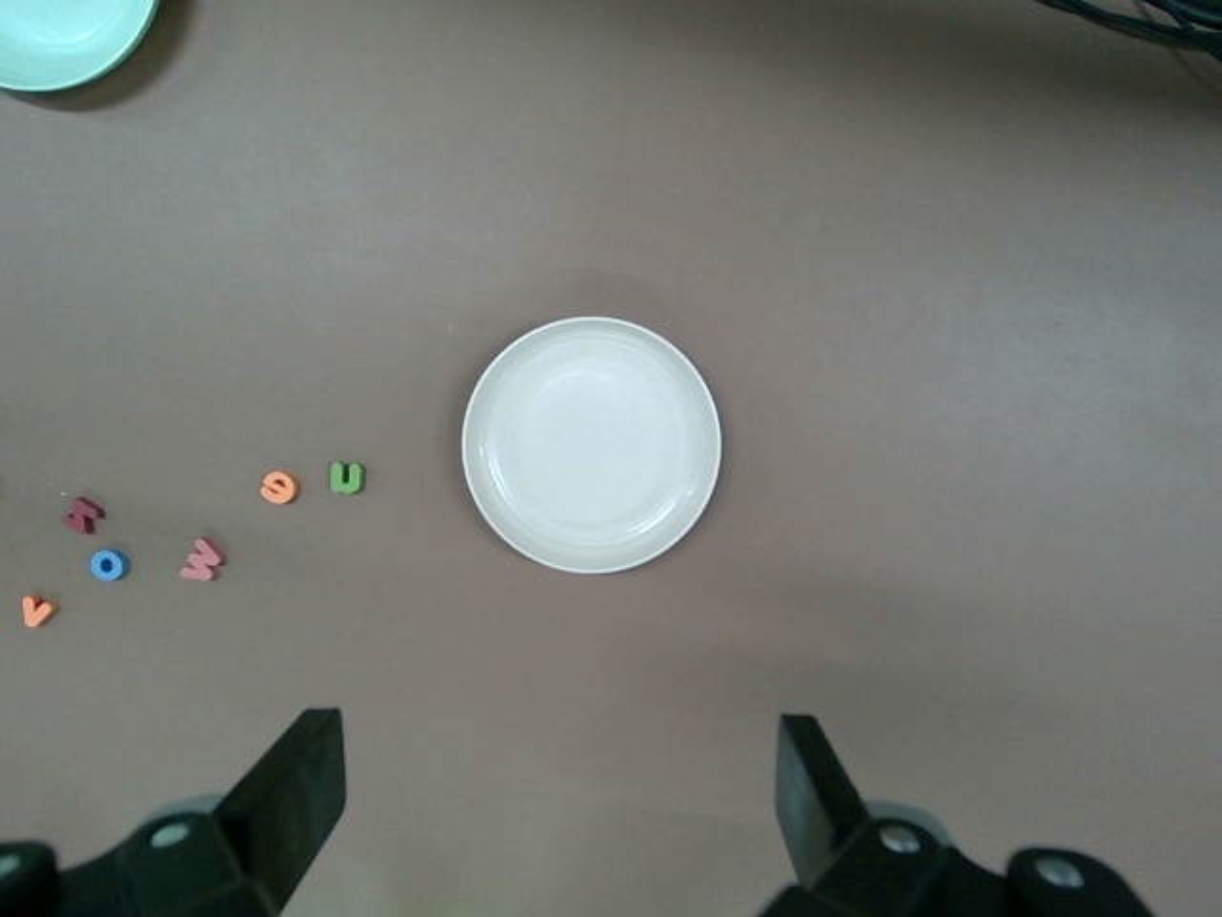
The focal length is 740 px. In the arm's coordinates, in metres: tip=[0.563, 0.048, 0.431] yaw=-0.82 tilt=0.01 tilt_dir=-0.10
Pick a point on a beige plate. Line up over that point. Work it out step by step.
Beige plate: pixel (592, 446)
Going straight down, the gripper lands at: (594, 476)
Offset right in the picture: about -0.001 m
Offset up in the picture: about 0.025 m
Picture right, in the arm's axes = (cos(yaw), sin(yaw)) = (cos(-0.82), sin(-0.82)) = (0.682, -0.731)
Picture up, in the arm's axes = (-sin(yaw), cos(yaw)) = (0.731, 0.682)
Move = offset right * picture right + offset up * picture up = -0.001 * (0.682, -0.731) + 0.025 * (0.731, 0.682) = (0.018, 0.018) m
Goal = tip + move = (0.563, 0.048) + (0.018, 0.018) = (0.581, 0.066) m
Length of the move = sqrt(0.018^2 + 0.018^2) = 0.025 m
Lined up to begin with (within 0.02 m)? 0.025 >= 0.02, so no
